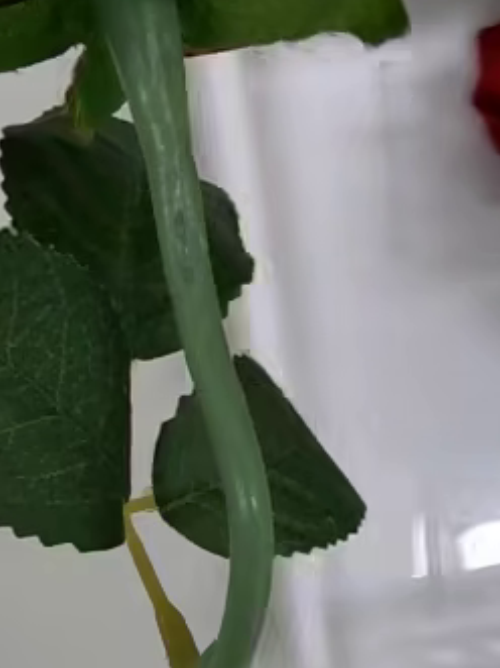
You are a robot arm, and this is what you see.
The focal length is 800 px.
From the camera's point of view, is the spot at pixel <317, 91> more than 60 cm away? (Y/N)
N

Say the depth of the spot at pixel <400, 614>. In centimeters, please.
37.1 cm

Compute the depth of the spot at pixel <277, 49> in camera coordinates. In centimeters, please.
31.1 cm

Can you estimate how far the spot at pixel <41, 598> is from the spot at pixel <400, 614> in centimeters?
17.2 cm

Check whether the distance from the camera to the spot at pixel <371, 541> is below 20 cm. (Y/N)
N

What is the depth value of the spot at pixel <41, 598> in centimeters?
36.2 cm

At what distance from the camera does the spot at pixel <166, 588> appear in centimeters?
36.7 cm

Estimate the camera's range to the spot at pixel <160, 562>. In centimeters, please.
36.4 cm

